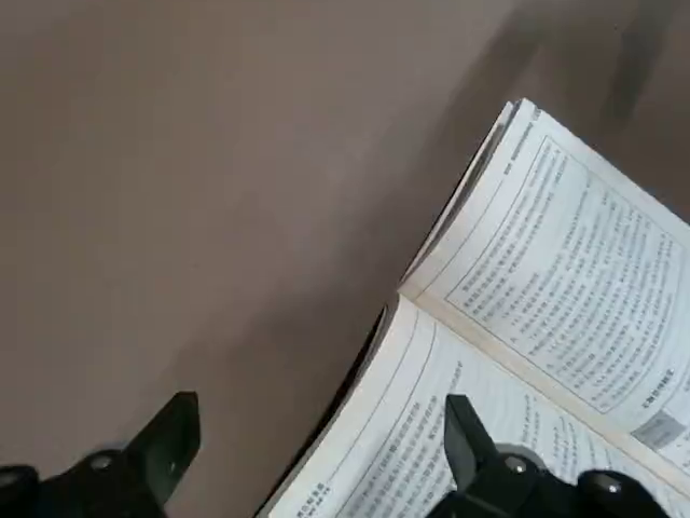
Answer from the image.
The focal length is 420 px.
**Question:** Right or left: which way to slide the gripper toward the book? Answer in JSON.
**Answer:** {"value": "right"}

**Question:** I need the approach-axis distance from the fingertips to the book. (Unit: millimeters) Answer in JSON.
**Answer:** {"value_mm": 81}

